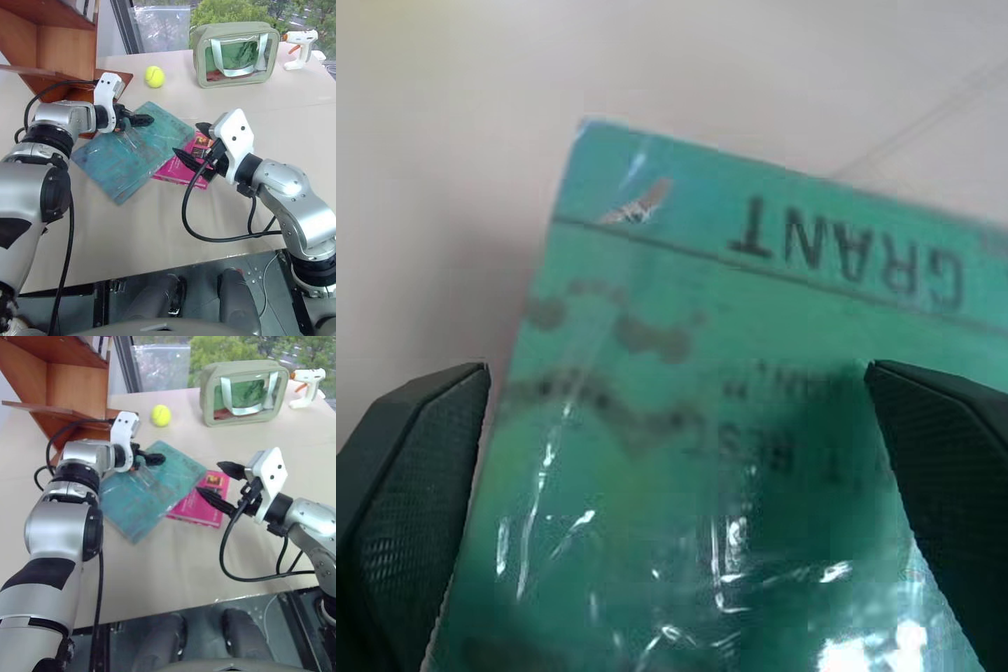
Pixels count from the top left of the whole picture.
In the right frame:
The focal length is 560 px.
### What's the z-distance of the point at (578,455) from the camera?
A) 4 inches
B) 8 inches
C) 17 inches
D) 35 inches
A

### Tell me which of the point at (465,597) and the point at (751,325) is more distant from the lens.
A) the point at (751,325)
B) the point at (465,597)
A

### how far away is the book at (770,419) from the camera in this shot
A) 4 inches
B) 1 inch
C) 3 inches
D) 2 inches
A

